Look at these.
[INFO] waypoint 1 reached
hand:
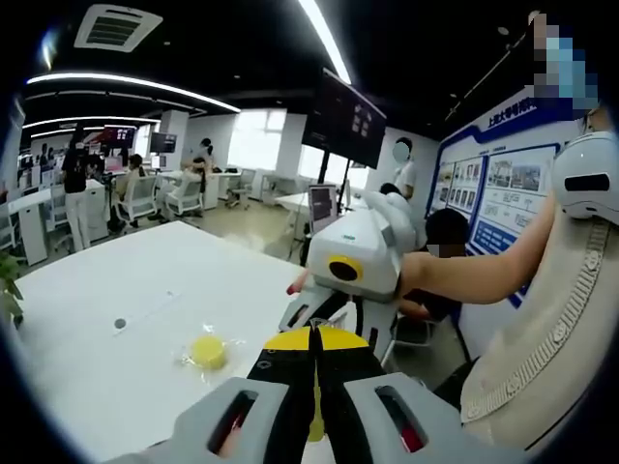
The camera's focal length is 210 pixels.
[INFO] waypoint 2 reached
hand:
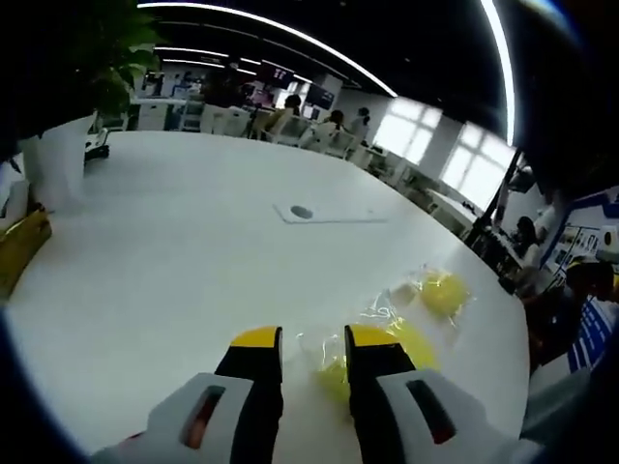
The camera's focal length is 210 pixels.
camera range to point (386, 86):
405.2 centimeters
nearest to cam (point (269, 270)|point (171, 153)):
point (269, 270)
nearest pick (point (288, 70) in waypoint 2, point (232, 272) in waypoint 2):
point (232, 272) in waypoint 2
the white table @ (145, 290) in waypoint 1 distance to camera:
48.2 centimeters
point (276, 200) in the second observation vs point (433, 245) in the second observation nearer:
point (276, 200) in the second observation
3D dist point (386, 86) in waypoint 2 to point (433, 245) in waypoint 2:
541.6 centimeters
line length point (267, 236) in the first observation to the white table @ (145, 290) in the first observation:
282.6 centimeters
